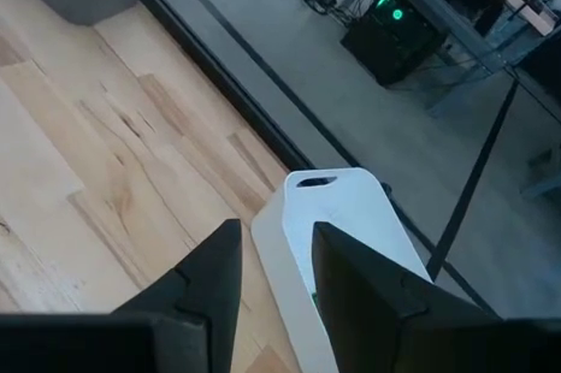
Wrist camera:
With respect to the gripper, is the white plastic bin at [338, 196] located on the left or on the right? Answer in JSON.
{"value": "right"}
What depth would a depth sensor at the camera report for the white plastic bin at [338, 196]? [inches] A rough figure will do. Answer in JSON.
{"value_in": 18}
